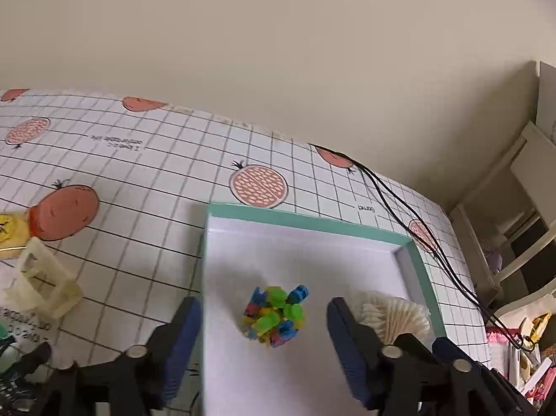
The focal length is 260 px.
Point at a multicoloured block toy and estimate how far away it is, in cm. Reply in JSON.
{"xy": [276, 317], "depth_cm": 14.3}
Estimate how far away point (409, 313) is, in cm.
19.4
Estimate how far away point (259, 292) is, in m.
0.151
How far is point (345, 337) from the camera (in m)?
0.090
